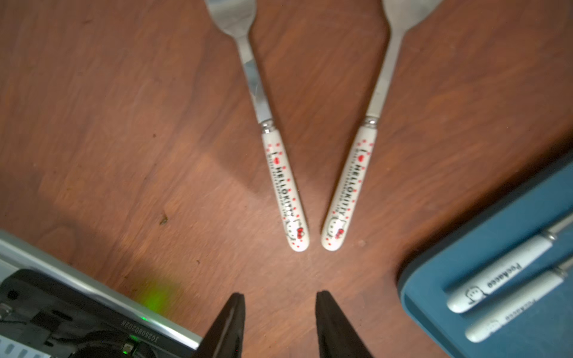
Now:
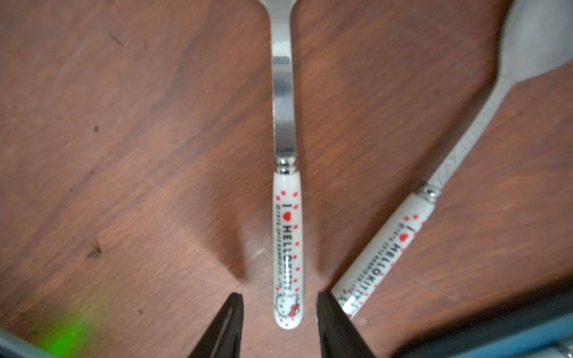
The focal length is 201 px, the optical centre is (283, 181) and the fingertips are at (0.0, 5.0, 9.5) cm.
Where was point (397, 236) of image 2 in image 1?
[356, 159]
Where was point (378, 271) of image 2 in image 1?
[351, 189]
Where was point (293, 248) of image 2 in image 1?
[286, 183]
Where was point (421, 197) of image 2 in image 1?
[365, 127]
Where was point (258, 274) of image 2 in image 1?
[271, 215]
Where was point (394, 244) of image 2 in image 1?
[356, 165]
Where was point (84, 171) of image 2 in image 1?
[151, 164]
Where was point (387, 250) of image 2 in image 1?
[353, 171]
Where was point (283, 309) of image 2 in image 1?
[292, 233]
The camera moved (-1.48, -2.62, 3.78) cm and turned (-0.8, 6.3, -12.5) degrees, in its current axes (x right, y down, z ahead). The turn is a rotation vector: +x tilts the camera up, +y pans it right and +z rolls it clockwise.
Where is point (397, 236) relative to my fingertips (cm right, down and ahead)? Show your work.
Same point in image 1: (356, 159)
Lens distortion: small
Without the rotation = (356, 159) rotated by (0.8, -6.3, 12.5) degrees = (335, 170)
Disparity in y = 170 - 236 = -66 px
Pixels from centre = 170 - 181 = -11 px
Depth = (focal length * move down - pixels from centre * move ahead) / disparity = (201 * (-2.62) - (-11) * 3.78) / (-66) = (-526.62 - (-41.58)) / (-66) = -485.04 / (-66) = 7.3 cm
Right of the camera = (x - centre x) * depth / focal length = (397 - 283) * 7.3 / 201 = 4.1 cm
Down from the camera = (y - centre y) * depth / focal length = (236 - 181) * 7.3 / 201 = 2.0 cm
From the fingertips = (right, down, depth) - fingertips = (4.1, 2.0, 7.3) - (0.0, 5.0, 9.5) = (4.1, -3.0, -2.2) cm
Would the fingertips close on that exact spot? no
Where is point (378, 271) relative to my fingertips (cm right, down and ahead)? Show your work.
Same point in image 1: (351, 189)
Lens distortion: small
Without the rotation = (351, 189) rotated by (0.8, -6.3, 12.5) degrees = (324, 198)
Disparity in y = 198 - 271 = -73 px
Pixels from centre = 198 - 181 = 17 px
Depth = (focal length * move down - pixels from centre * move ahead) / disparity = (201 * (-2.62) - 17 * 3.78) / (-73) = (-526.62 - 64.26) / (-73) = -590.88 / (-73) = 8.1 cm
Right of the camera ≈ 3.8 cm
Down from the camera ≈ 3.4 cm
From the fingertips = (right, down, depth) - fingertips = (3.8, 3.4, 8.1) - (0.0, 5.0, 9.5) = (3.8, -1.6, -1.4) cm
Would the fingertips close on that exact spot? no
